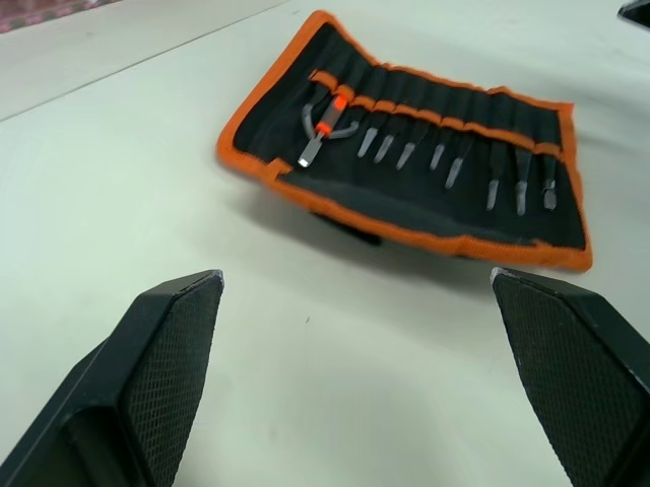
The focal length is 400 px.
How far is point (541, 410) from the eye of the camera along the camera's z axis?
0.262 ft

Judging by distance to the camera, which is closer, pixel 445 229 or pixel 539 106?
pixel 445 229

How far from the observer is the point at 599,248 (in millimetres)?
199

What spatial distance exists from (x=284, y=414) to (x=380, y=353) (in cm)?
4.3

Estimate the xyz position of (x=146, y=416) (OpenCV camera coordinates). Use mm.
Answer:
(-28, 27, 62)

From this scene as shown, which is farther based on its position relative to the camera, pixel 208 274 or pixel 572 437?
pixel 208 274

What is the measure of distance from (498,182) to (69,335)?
0.222 m

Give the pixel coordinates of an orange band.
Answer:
[323, 129]

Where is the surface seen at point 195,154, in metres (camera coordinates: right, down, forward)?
(-0.071, -0.049, 0.222)

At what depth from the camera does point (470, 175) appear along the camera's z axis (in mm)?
232

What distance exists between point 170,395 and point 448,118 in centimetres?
24.6

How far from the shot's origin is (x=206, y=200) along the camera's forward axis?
0.200 meters

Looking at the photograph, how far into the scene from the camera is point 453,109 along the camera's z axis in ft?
0.883

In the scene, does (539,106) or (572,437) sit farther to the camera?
(539,106)

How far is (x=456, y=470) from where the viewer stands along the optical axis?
116 mm

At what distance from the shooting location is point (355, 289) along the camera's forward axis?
6.83 inches

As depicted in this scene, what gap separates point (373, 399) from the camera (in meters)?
0.141

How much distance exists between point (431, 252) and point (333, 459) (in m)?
0.101
